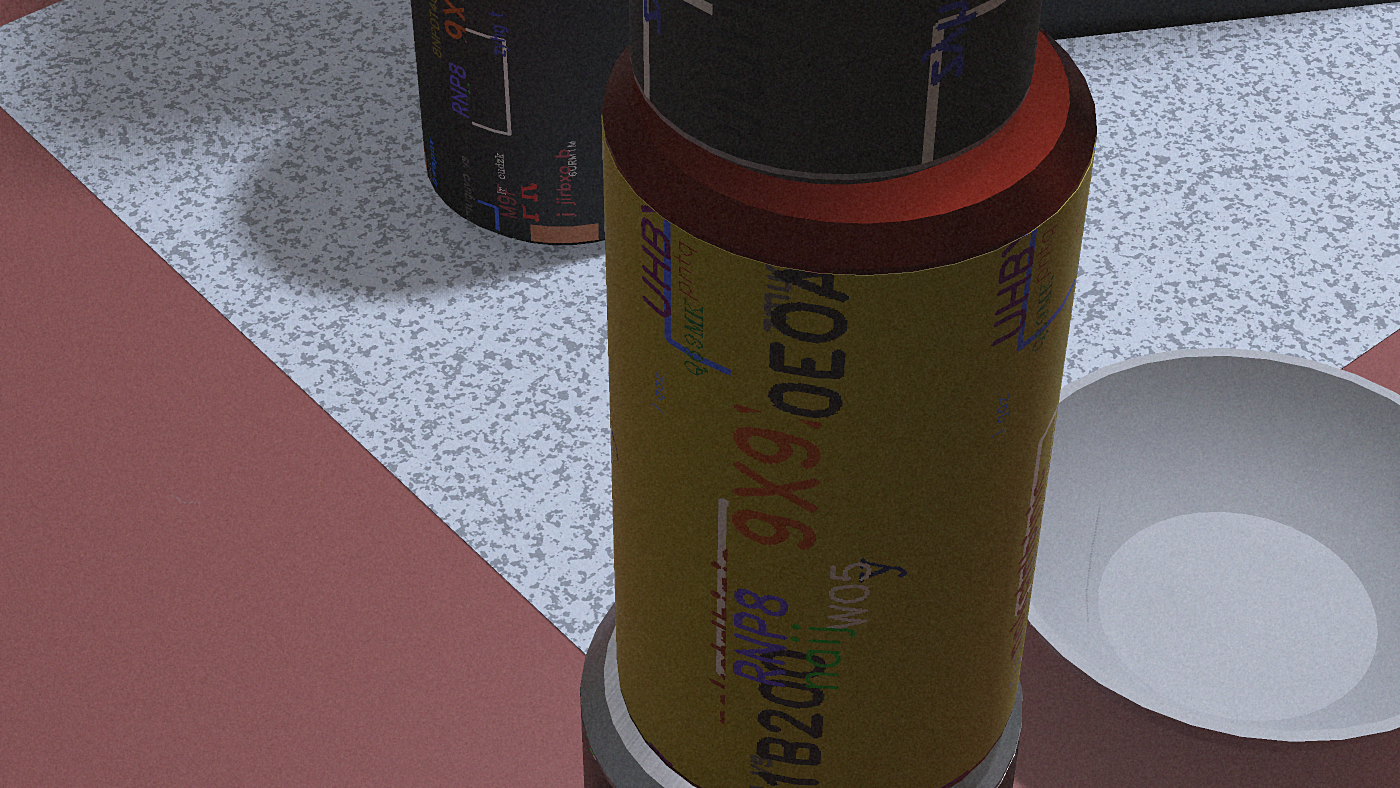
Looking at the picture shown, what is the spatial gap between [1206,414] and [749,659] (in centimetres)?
30.2

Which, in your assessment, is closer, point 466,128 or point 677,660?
point 677,660

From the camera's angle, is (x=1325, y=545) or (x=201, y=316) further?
(x=201, y=316)

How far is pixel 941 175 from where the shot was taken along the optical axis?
0.320 metres

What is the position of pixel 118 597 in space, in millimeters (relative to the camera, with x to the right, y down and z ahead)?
(-144, 50, 623)

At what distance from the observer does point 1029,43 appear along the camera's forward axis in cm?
31.7

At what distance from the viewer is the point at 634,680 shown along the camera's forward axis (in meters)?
0.397

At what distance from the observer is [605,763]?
1.342 feet

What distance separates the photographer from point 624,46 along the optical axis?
2.199 feet

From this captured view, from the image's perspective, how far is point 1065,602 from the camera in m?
0.609

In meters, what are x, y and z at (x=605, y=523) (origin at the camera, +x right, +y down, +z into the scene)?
(-0.024, 0.033, 0.641)

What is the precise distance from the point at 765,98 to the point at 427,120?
41.7 cm

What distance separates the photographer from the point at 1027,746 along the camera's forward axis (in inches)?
23.26

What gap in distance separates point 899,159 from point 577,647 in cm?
31.8

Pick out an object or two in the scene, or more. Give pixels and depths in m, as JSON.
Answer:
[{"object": "can", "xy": [834, 442], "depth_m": 0.334}]

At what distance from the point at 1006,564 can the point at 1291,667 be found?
0.845 ft

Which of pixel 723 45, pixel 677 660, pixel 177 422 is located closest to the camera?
pixel 723 45

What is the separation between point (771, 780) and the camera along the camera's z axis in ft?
1.266
